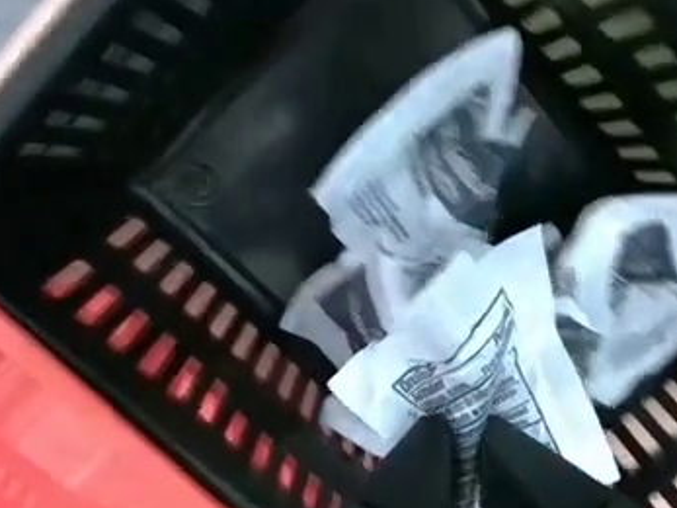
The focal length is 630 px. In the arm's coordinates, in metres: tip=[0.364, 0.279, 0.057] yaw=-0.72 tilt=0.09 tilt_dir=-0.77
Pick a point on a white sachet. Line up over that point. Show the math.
White sachet: at (482, 368)
Spot straight below the gripper: (422, 334)
Error right in the picture: about 0.003 m
Error up in the picture: about 0.015 m, after correcting for the viewing angle (in raw pixels, the point is below the landing spot)
Picture right, in the arm's axes = (cos(yaw), sin(yaw)) = (cos(-0.72), sin(-0.72)) = (0.752, -0.659)
Picture up, in the arm's axes = (-sin(yaw), cos(yaw)) = (0.659, 0.752)
Move = error right * picture right + error up * picture up = 0.003 * (0.752, -0.659) + 0.015 * (0.659, 0.752) = (0.012, 0.009) m
Target = tip + move = (0.364, 0.279) + (0.012, 0.009) = (0.376, 0.288) m
Length of the move = sqrt(0.012^2 + 0.009^2) = 0.015 m
Lined up before the move (within 0.02 m)? 0.015 < 0.02, so yes
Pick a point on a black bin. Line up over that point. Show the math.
Black bin: at (121, 165)
Spot straight below the gripper: (422, 334)
Error right in the picture: about -0.063 m
Error up in the picture: about 0.043 m
Picture right, in the arm's axes = (cos(yaw), sin(yaw)) = (cos(-0.72), sin(-0.72)) = (0.752, -0.659)
Picture up, in the arm's axes = (-sin(yaw), cos(yaw)) = (0.659, 0.752)
Move = error right * picture right + error up * picture up = -0.063 * (0.752, -0.659) + 0.043 * (0.659, 0.752) = (-0.019, 0.074) m
Target = tip + move = (0.364, 0.279) + (-0.019, 0.074) = (0.345, 0.353) m
Length of the move = sqrt((-0.019)^2 + 0.074^2) = 0.076 m
Lined up before the move (within 0.02 m)? 0.076 >= 0.02, so no
